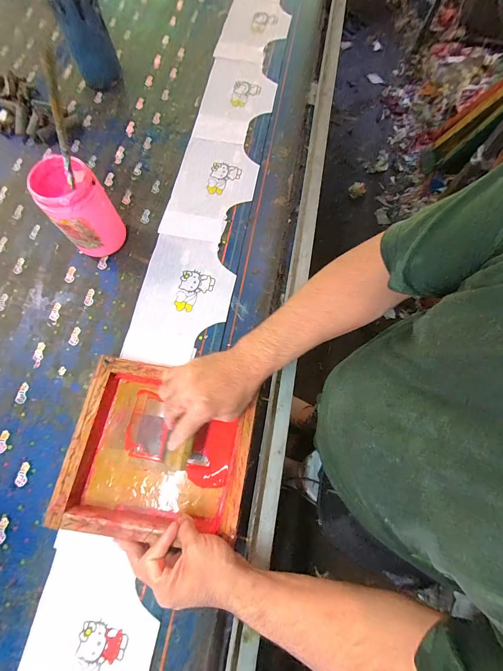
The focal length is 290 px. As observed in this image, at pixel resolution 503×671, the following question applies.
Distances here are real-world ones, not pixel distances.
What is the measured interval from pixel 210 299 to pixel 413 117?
2.521 metres

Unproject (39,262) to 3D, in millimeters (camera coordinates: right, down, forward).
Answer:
(-408, -140, 568)

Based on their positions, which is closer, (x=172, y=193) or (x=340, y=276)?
(x=340, y=276)

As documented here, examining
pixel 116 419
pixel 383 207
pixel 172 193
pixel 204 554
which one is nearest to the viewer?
pixel 204 554

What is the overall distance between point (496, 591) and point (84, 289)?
64.8 cm

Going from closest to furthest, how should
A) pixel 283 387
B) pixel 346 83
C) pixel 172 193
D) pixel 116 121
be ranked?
pixel 283 387 → pixel 172 193 → pixel 116 121 → pixel 346 83

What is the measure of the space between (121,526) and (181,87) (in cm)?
93.8

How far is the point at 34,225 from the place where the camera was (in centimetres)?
59.2

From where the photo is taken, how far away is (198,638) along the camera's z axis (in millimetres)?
407

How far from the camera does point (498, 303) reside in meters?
0.218

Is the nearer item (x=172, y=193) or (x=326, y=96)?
(x=172, y=193)

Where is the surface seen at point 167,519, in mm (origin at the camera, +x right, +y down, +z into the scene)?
(-124, 271, 436)

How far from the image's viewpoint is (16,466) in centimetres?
45.9

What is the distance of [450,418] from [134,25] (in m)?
1.167

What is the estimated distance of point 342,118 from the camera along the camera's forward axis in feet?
6.804

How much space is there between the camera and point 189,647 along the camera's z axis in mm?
402

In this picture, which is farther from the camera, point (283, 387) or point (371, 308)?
point (283, 387)

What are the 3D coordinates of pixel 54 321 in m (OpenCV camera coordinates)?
(-0.355, -0.026, 0.533)

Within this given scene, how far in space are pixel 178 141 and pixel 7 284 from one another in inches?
18.36

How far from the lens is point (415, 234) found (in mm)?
322

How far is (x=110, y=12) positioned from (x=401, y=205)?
1703mm

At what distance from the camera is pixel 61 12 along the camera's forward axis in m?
0.590

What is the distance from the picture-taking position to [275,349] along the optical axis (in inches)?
15.16
